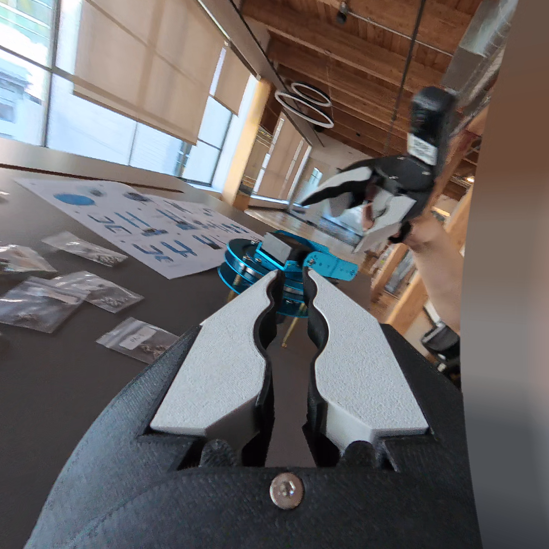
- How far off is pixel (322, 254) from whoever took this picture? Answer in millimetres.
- 298 mm
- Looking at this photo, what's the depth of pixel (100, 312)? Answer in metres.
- 0.238 m
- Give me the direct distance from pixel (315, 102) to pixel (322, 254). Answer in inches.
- 202.5 in
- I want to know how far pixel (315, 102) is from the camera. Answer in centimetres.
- 464.7 cm
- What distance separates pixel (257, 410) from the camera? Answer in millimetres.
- 68 mm
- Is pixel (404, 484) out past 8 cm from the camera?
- no
